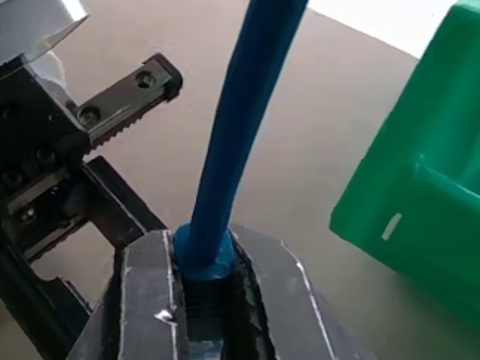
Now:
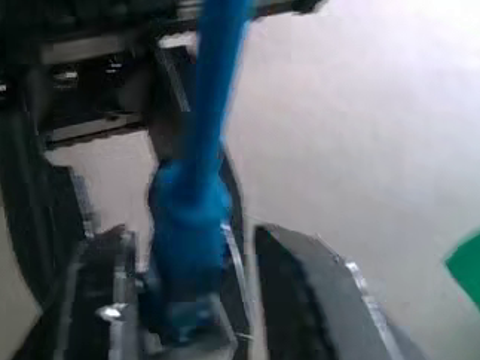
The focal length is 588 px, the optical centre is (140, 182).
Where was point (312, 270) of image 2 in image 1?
on the gripper
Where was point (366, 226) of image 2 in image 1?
[269, 223]
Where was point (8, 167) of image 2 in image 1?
[9, 295]
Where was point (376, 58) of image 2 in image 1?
hidden
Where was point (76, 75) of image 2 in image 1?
[33, 210]
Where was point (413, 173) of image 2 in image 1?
[287, 169]
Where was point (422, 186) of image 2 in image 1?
[296, 176]
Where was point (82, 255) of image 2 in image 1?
on the gripper
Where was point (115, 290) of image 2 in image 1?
on the gripper
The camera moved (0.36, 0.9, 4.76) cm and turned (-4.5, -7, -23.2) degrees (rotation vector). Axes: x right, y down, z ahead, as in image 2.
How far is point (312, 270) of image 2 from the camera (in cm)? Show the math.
Match in image 1: it moves with the camera, so can't triangulate
Depth: about 7.6 cm
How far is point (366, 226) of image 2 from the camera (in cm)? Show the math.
Match in image 1: (269, 223)
Lens distortion: small
Corrected for the turn = (269, 223) rotated by (4.5, 7, 23.2) degrees = (325, 242)
Disparity in x = 325 - 366 = -41 px
Pixels from centre = 325 - 140 = 185 px
Depth = (focal length * move right - pixels from centre * move ahead) / disparity = (588 * 0.36 - 185 * 4.76) / (-41) = (211.68 - 880.6) / (-41) = -668.92 / (-41) = 16.3 cm
